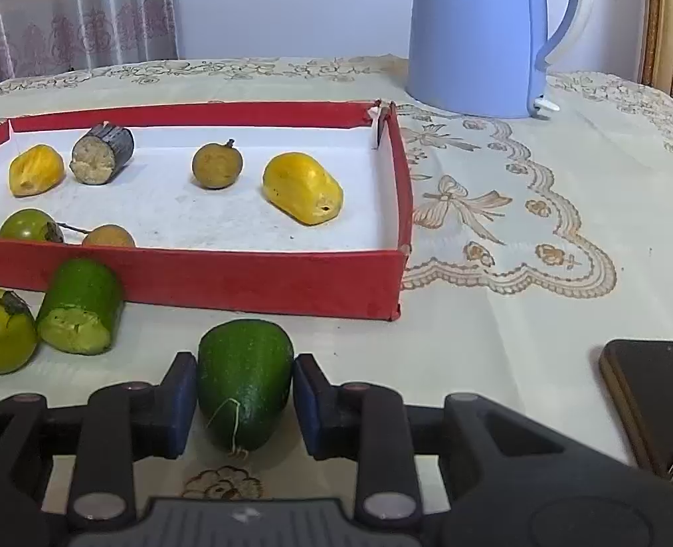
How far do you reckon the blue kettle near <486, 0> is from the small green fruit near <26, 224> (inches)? roughly 16.8 inches
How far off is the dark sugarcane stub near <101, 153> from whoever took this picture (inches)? The camera is 11.6 inches from the dark sugarcane stub near <101, 153>.
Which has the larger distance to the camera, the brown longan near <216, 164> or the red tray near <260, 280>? Probably the brown longan.
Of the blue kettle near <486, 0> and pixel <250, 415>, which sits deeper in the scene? The blue kettle near <486, 0> is further away.
